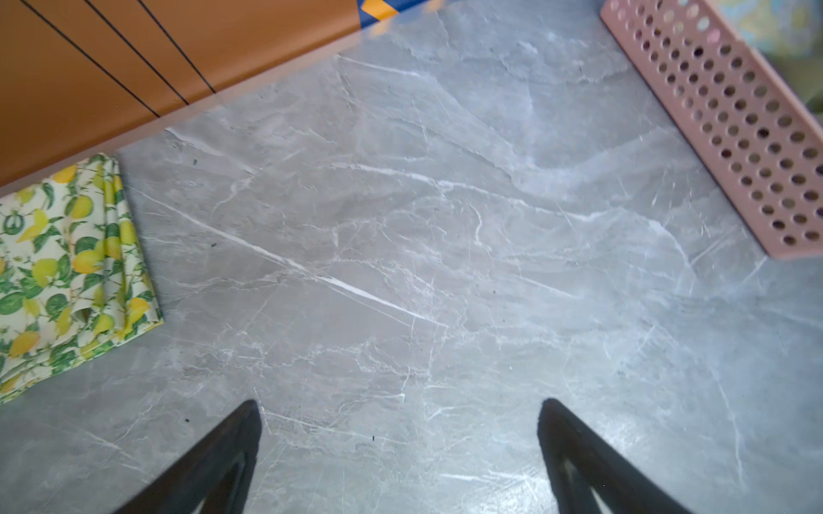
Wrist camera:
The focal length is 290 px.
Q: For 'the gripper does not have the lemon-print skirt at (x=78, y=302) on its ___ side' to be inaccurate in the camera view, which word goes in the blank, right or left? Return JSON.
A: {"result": "left"}
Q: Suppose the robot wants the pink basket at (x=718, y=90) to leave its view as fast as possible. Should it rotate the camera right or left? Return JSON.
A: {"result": "left"}
